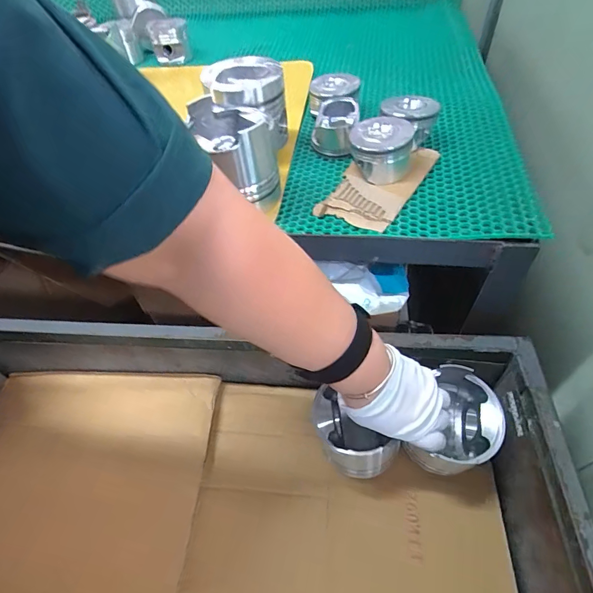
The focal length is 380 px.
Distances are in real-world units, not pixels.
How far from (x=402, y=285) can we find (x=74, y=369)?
0.48m

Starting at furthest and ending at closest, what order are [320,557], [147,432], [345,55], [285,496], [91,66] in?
[345,55]
[147,432]
[285,496]
[320,557]
[91,66]

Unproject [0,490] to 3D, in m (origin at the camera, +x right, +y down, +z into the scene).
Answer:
(-0.377, 0.247, 0.483)

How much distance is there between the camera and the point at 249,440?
1.652 feet

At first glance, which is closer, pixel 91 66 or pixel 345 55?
pixel 91 66

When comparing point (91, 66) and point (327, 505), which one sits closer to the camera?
point (91, 66)

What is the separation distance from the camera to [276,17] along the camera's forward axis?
0.96m

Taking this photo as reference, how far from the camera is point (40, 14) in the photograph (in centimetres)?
16.3

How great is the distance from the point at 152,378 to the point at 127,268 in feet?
1.16

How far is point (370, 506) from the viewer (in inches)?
17.68

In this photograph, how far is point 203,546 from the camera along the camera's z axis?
42.7cm

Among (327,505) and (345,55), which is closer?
(327,505)

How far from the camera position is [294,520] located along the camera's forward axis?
1.458 feet

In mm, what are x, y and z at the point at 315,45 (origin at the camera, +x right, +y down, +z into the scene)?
(49, -639, 968)

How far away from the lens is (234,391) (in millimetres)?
543

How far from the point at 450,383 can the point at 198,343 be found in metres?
0.31

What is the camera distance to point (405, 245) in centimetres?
41.3

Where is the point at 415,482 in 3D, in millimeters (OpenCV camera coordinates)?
(149, 233, 476)

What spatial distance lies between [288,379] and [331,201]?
9.90 inches

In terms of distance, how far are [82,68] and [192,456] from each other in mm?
439

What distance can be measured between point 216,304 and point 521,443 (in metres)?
0.37

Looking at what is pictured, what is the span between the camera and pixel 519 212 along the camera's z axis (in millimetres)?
411

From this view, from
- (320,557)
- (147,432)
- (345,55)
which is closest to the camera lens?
(320,557)
